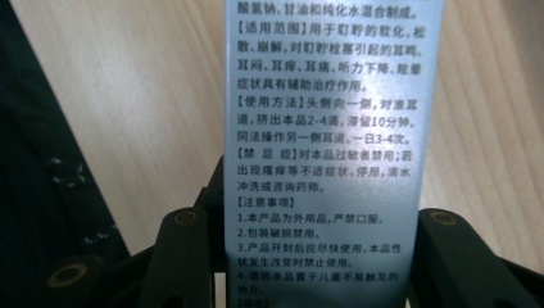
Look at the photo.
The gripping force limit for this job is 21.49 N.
(1) What distance separates the table located at x=140, y=116 from the camera?
Solution: 15.1 cm
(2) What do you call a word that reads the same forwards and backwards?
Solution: A palindrome
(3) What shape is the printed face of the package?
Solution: A tall rectangle
(4) Need depth of the point at x=252, y=196 from the camera.
Solution: 6.4 cm
(5) What distance separates the point at x=68, y=153 from the camera?
Solution: 20.3 cm
(6) What is the range offset of the point at x=453, y=58 behind the point at x=276, y=113?
Solution: 8.2 cm
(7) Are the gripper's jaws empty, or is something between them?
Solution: The jaws have a printed box between them.
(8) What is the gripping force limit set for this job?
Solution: 21.49 N
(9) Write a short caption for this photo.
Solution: A black gripper holds a pale box printed with Chinese text above a wood-grain surface.
